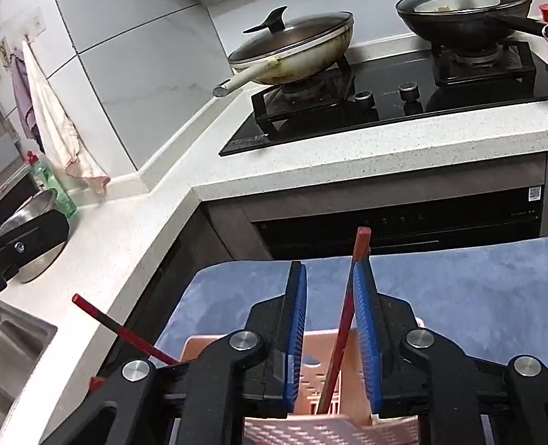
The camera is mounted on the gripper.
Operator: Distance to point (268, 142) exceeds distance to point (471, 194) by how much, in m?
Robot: about 0.182 m
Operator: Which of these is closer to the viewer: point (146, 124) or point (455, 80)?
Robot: point (455, 80)
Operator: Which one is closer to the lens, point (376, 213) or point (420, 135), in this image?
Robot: point (420, 135)
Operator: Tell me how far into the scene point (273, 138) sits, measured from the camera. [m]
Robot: about 0.732 m
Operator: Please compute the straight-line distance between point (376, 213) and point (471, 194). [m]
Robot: about 0.182 m
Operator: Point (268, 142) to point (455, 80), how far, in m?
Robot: about 0.418 m
